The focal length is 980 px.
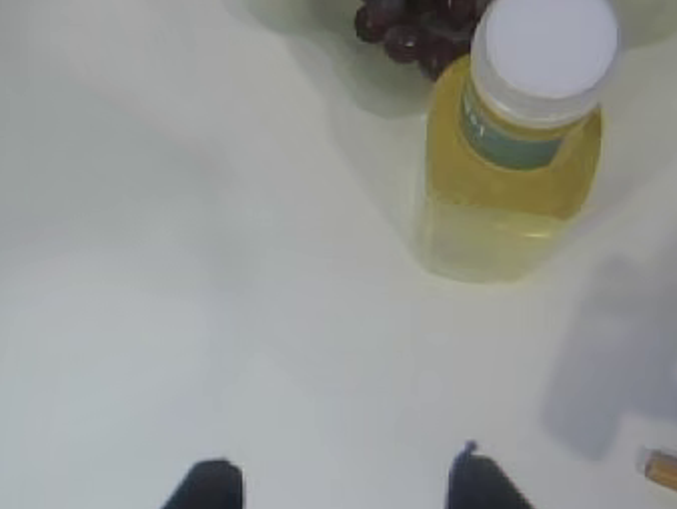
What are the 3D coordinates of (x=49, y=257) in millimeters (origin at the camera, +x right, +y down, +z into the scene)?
(-141, 2, 480)

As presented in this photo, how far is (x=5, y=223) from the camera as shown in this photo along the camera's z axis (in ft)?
1.590

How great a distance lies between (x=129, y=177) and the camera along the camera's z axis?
0.487 m

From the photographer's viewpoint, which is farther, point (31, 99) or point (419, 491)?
point (31, 99)

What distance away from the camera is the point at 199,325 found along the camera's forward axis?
1.539ft

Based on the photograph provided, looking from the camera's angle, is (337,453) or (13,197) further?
(13,197)

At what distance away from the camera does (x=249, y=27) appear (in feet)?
1.648

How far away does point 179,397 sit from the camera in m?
0.462

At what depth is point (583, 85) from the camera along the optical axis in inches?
10.82

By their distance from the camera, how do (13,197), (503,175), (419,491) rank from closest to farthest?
(503,175), (419,491), (13,197)

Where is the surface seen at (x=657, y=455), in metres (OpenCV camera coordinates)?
(0.143, 0.090, 0.445)

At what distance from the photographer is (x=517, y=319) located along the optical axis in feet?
1.521

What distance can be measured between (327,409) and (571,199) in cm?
16.9

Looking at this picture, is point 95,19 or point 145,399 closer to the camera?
point 145,399

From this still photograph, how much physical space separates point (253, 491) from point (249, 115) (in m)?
0.183

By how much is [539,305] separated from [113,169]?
218mm

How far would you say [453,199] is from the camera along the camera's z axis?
351 mm

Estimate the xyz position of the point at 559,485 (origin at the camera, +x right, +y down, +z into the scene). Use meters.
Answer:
(0.100, 0.105, 0.446)

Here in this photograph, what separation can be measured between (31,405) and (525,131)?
28.3cm

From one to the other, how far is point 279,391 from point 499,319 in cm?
10.9

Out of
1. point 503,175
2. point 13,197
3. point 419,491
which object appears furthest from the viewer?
point 13,197

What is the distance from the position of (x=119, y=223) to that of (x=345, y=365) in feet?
0.431

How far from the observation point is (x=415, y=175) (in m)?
0.481
